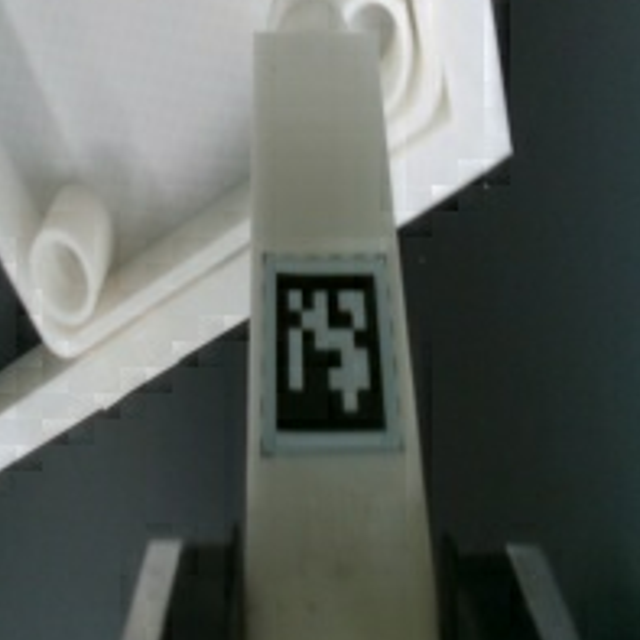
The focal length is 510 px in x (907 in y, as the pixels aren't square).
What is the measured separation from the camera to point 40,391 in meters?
0.286

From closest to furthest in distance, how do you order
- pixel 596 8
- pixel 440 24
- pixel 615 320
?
1. pixel 440 24
2. pixel 596 8
3. pixel 615 320

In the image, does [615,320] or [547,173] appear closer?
[547,173]

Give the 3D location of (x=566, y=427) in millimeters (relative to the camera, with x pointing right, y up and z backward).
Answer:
(151, -37, -319)

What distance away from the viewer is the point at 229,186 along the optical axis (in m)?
0.264

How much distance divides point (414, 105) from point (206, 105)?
0.100 m

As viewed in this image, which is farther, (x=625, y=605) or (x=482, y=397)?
(x=625, y=605)

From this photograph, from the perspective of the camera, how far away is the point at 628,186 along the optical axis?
260 mm

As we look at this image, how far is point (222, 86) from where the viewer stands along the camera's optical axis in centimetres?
24.4

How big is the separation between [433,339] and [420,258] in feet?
0.110

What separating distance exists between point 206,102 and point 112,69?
0.148 ft

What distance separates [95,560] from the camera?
390mm

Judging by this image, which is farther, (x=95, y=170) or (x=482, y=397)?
(x=482, y=397)

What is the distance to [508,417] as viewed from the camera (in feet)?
1.045

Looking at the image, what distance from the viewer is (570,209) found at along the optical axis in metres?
0.266

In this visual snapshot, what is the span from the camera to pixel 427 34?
206 millimetres

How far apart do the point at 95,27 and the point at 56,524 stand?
23.2cm

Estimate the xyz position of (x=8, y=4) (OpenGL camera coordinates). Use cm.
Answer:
(-14.5, 8.2, -23.4)

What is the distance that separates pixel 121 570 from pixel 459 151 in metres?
0.310

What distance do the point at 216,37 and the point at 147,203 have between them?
0.217ft

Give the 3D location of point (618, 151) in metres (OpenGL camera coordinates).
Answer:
(0.145, 0.046, -0.253)

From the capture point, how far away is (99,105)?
25.0cm

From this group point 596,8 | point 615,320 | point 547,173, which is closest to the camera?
point 596,8
